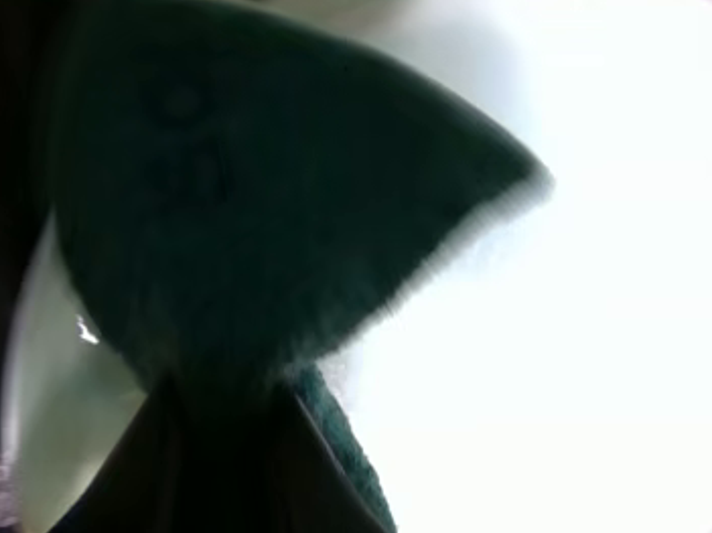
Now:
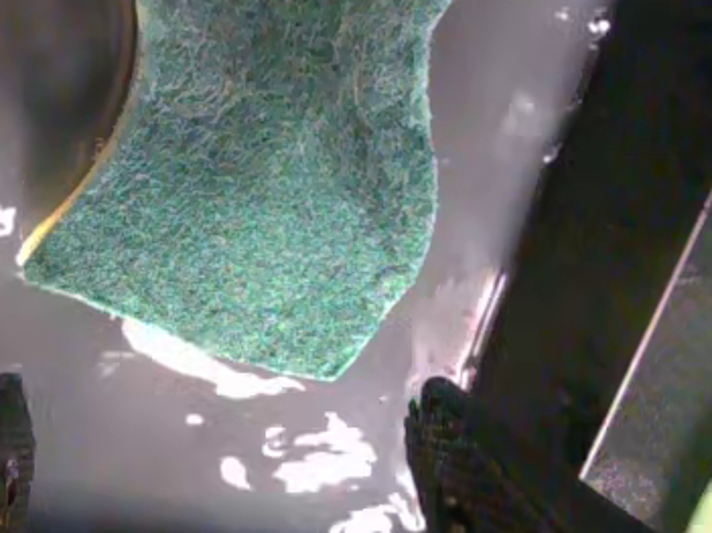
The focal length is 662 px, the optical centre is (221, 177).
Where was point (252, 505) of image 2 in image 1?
out of view
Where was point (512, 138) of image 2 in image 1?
out of view
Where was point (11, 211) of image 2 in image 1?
out of view
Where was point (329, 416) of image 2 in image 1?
out of view
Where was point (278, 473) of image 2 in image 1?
out of view
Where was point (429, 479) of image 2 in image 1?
on the gripper
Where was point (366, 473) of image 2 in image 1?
out of view
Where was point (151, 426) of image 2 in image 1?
out of view
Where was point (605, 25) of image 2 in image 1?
out of view
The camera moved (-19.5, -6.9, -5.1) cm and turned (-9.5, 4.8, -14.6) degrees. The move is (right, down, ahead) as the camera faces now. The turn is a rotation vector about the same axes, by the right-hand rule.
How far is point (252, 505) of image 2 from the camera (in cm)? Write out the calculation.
Match in image 1: out of view, so can't triangulate
Depth: about 17.5 cm
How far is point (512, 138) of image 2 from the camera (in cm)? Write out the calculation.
Match in image 1: out of view, so can't triangulate
Depth: about 14.6 cm
